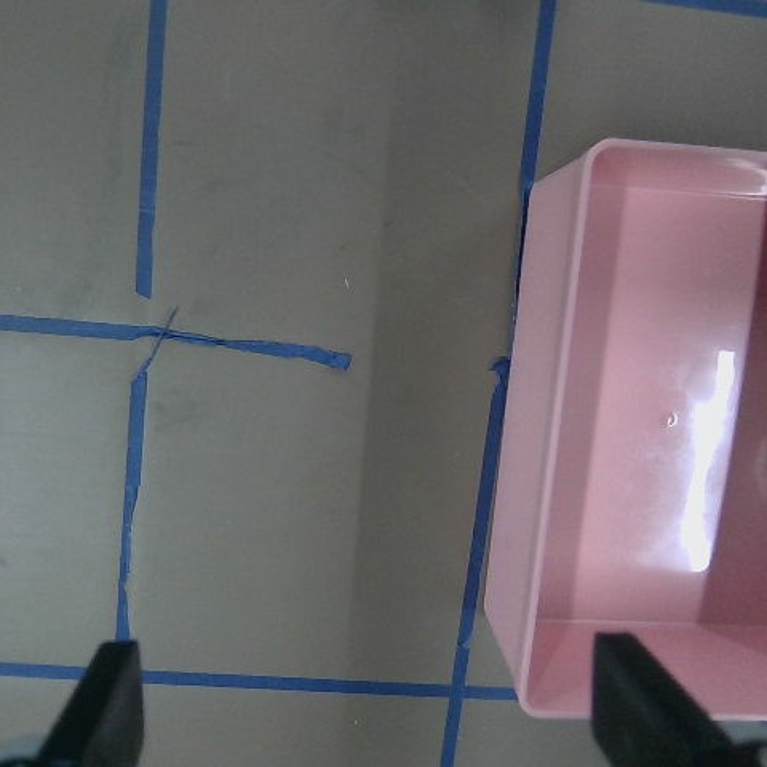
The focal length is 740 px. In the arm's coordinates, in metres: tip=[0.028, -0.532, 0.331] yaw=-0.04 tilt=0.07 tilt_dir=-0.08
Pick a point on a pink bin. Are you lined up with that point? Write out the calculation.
Pink bin: pixel (657, 488)
Where the gripper would land: (293, 421)
Offset right in the image ≈ 0.247 m
Offset up in the image ≈ -0.056 m
Image right, in the arm's axes = (cos(yaw), sin(yaw)) = (cos(-0.04), sin(-0.04)) = (0.999, -0.040)
Image up, in the arm's axes = (-sin(yaw), cos(yaw)) = (0.040, 0.999)
Move = offset right × image right + offset up × image up = 0.247 × (0.999, -0.040) + (-0.056) × (0.040, 0.999) = (0.245, -0.066) m
Goal = tip + move = (0.028, -0.532) + (0.245, -0.066) = (0.273, -0.598) m
Distance to move = √(0.245² + (-0.066)²) = 0.254 m
Lined up (within 0.02 m)? 0.254 ≥ 0.02, so no
